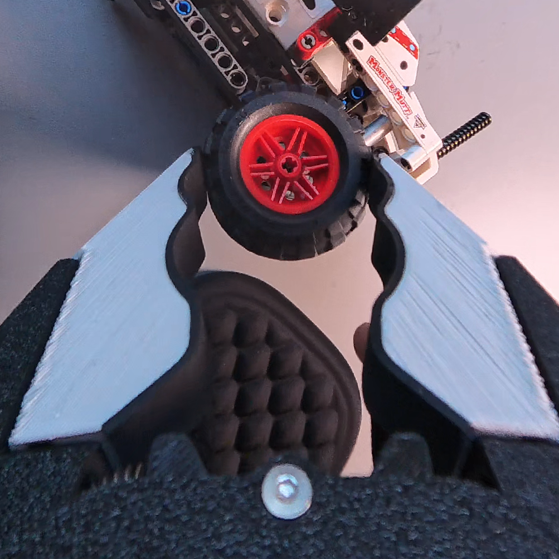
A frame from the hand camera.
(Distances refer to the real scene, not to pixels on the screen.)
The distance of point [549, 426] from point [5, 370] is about 8.1 cm.
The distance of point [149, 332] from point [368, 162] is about 8.5 cm.
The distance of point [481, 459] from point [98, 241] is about 8.0 cm.
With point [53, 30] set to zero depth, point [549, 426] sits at -13.9 cm.
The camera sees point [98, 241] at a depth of 9.7 cm.
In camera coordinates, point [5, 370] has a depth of 7.4 cm.
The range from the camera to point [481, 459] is 6.5 cm.
